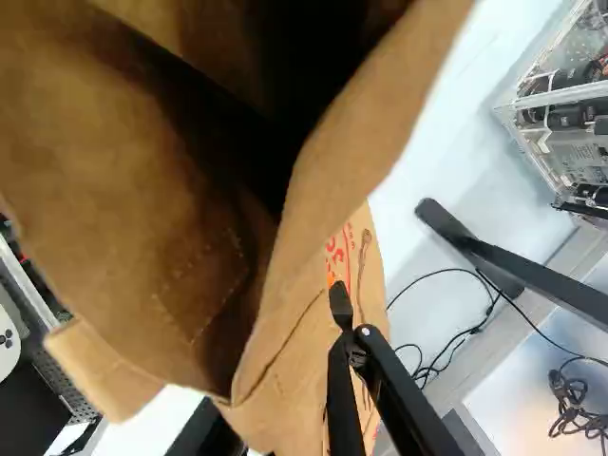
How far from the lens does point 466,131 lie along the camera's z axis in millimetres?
638

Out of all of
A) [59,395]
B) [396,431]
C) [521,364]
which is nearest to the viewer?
[396,431]

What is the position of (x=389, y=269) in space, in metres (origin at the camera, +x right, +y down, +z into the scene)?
(0.258, 0.107, 0.758)

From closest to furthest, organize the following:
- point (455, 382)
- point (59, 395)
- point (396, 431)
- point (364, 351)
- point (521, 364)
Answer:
point (396, 431) → point (364, 351) → point (59, 395) → point (521, 364) → point (455, 382)

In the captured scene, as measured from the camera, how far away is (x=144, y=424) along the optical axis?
831mm

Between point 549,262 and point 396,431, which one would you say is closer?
point 396,431

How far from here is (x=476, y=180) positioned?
69.3 centimetres

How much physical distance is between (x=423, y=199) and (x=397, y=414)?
0.698 metres

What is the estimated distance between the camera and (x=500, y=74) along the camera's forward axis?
59.7cm

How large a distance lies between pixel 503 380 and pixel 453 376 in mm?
173

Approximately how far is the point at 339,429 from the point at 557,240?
1.157 m

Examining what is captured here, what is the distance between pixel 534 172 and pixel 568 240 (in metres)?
0.352

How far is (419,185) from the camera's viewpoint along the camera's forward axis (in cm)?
67.5

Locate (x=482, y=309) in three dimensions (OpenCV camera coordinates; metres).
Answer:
(0.665, 0.281, 0.878)

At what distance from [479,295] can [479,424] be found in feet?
1.446

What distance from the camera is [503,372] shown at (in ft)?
2.603

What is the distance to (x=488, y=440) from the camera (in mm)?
718

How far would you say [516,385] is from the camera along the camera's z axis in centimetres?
74.0

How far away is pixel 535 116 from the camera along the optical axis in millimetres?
538

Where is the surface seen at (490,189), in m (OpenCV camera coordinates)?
(0.564, -0.150, 0.709)

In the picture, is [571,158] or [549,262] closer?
[571,158]

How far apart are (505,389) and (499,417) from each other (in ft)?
0.309
